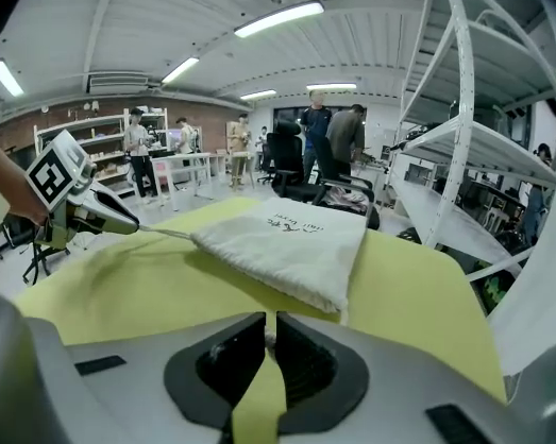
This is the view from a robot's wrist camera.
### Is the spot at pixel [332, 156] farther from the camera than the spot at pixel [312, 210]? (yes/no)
yes

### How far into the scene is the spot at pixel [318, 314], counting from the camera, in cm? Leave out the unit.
15.0

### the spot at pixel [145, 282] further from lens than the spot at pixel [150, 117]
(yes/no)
no

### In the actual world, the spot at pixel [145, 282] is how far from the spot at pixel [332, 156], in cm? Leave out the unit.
151.5

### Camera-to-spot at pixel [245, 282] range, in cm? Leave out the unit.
19.0

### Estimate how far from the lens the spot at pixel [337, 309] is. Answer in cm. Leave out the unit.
13.8

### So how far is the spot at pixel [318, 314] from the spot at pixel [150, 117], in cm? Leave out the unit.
492.7

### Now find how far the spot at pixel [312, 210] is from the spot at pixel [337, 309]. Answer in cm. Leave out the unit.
25.8

